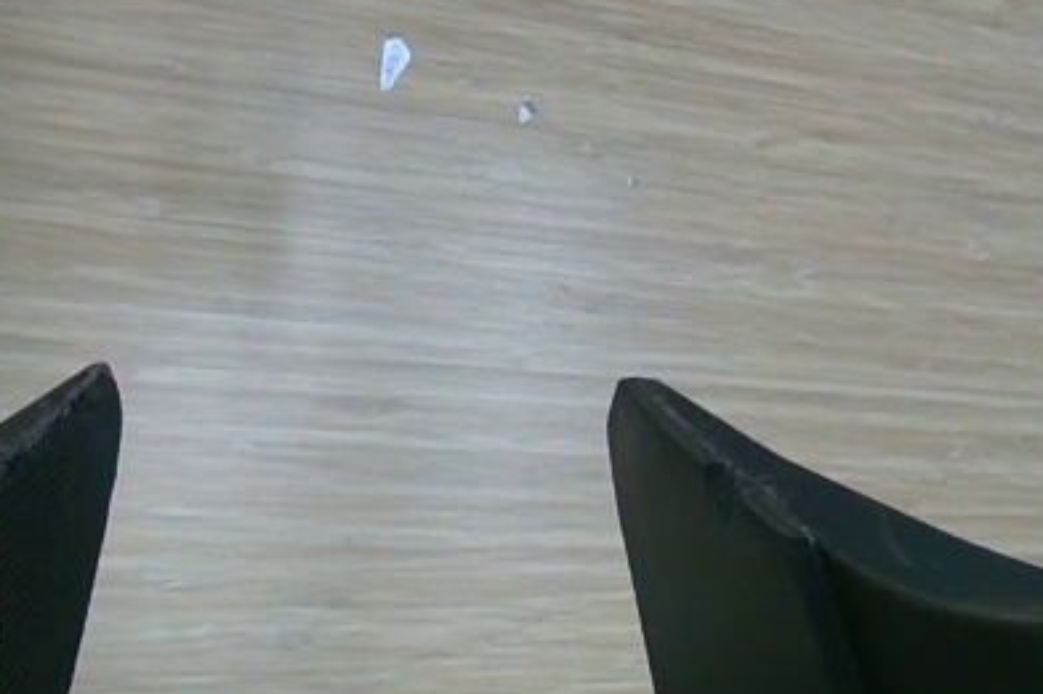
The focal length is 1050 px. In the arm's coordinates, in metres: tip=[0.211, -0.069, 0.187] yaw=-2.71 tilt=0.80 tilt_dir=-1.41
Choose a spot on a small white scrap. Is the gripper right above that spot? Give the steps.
Small white scrap: pixel (397, 54)
Going straight down, the gripper lands at: (223, 261)
Offset right in the image ~ 0.054 m
Offset up in the image ~ 0.063 m
Image right, in the arm's axes = (cos(yaw), sin(yaw)) = (cos(-2.71), sin(-2.71)) = (-0.908, -0.418)
Image up, in the arm's axes = (-sin(yaw), cos(yaw)) = (0.418, -0.908)
Move = offset right * image right + offset up * image up = 0.054 * (-0.908, -0.418) + 0.063 * (0.418, -0.908) = (-0.023, -0.080) m
Goal = tip + move = (0.211, -0.069) + (-0.023, -0.080) = (0.188, -0.149) m
Length of the move = sqrt((-0.023)**2 + (-0.080)**2) = 0.083 m
Lined up (within 0.02 m)? 0.083 >= 0.02, so no
